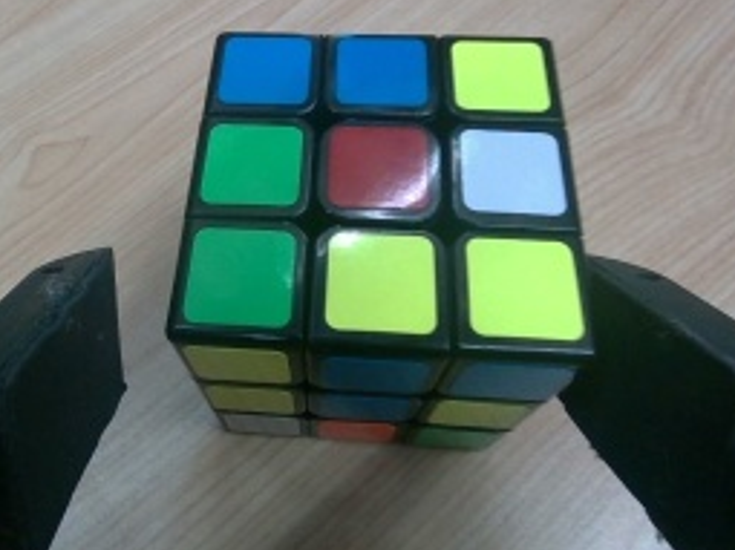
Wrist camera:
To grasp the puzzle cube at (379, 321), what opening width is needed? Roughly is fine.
I'd say 5 centimeters.
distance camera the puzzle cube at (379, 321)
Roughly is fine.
Estimated at 7 centimeters.
